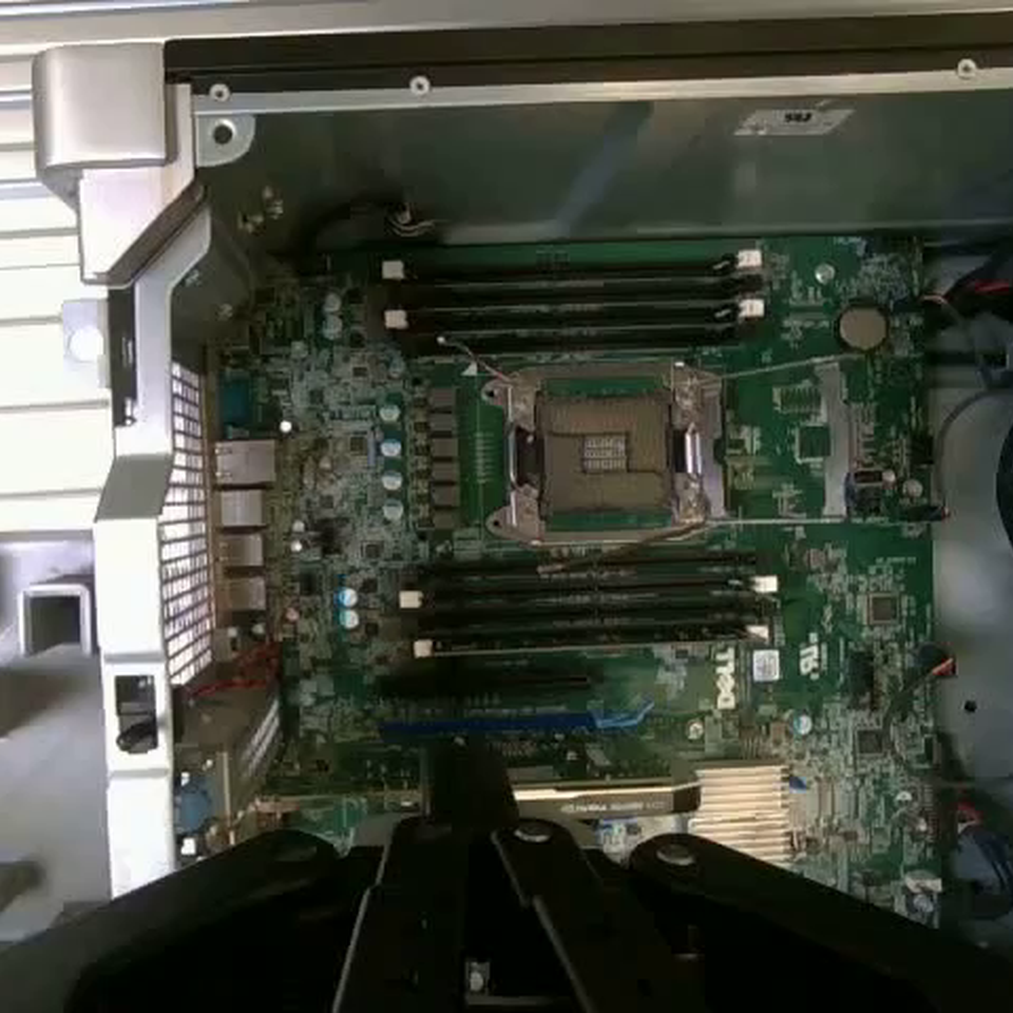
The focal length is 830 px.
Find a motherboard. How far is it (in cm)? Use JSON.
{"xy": [591, 501], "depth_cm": 35.5}
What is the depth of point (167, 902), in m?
0.089
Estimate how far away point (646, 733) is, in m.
0.362
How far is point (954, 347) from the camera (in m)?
0.377
